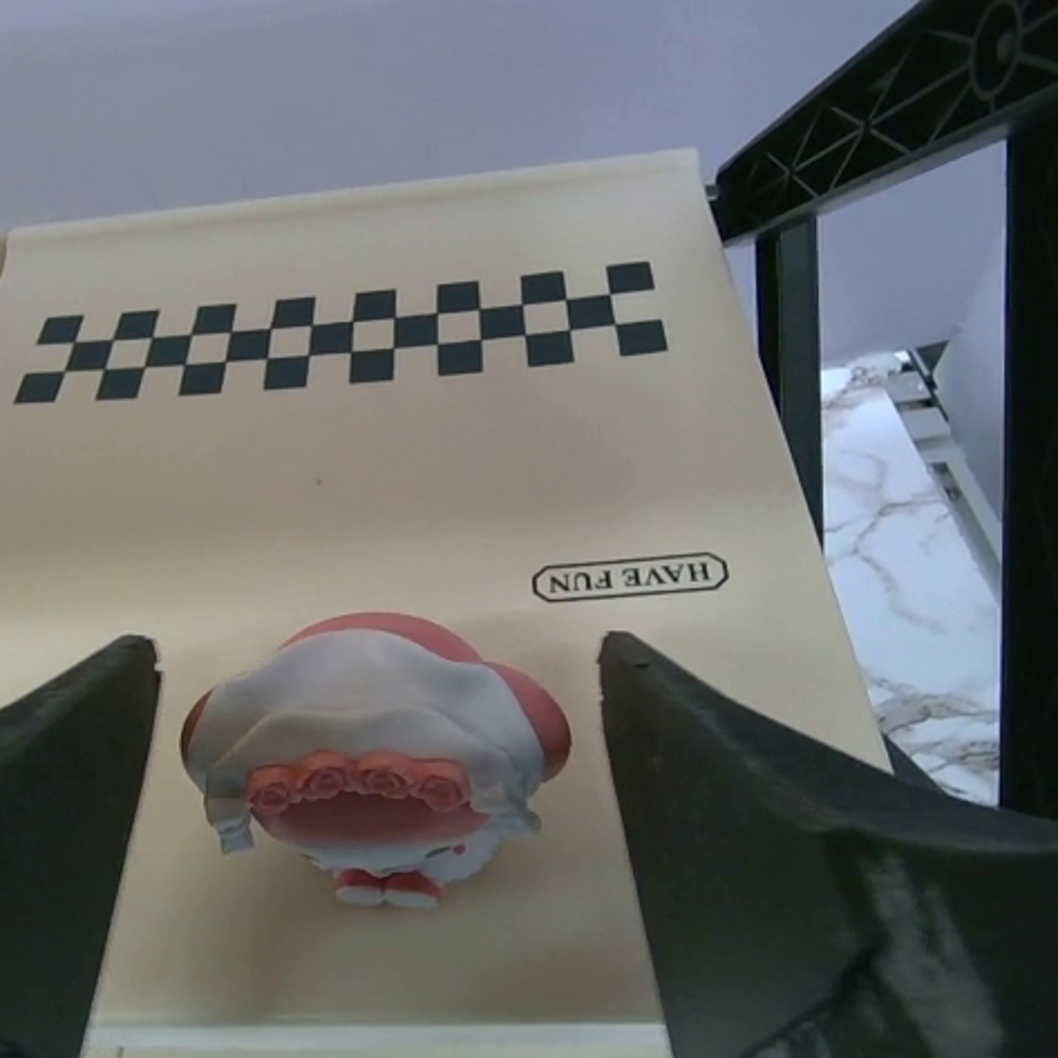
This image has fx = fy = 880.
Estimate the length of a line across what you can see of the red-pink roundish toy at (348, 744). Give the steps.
Physical size ~ 5.1 cm
Opposite edges: (216, 689), (537, 825)
Size in pixels = sqrt((537 - 216)**2 + (825 - 689)**2) = 349 px
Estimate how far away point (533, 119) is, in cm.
39.4
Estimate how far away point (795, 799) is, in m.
0.08
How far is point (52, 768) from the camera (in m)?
0.11
